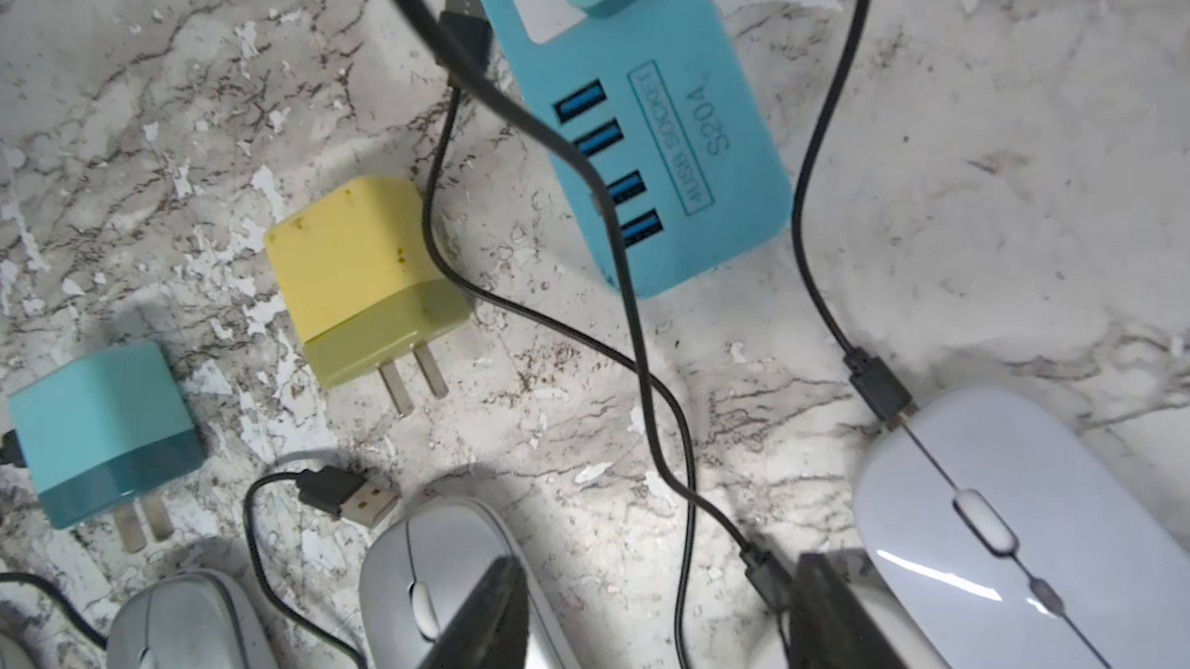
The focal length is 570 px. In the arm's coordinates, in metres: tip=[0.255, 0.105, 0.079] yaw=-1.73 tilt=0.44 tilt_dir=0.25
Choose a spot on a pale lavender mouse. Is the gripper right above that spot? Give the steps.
Pale lavender mouse: at (1060, 574)
Spot straight below the gripper: (692, 435)
Error right in the image ~ 0.091 m
Error up in the image ~ -0.022 m
Image right, in the arm's axes = (cos(yaw), sin(yaw)) = (cos(-1.73), sin(-1.73)) = (-0.159, -0.987)
Image up, in the arm's axes = (-sin(yaw), cos(yaw)) = (0.987, -0.159)
Move = error right * image right + error up * image up = 0.091 * (-0.159, -0.987) + (-0.022) * (0.987, -0.159) = (-0.036, -0.086) m
New position = tip + move = (0.255, 0.105) + (-0.036, -0.086) = (0.219, 0.019) m
Length of the move = sqrt((-0.036)**2 + (-0.086)**2) = 0.093 m
Lined up (within 0.02 m)? 0.093 >= 0.02, so no
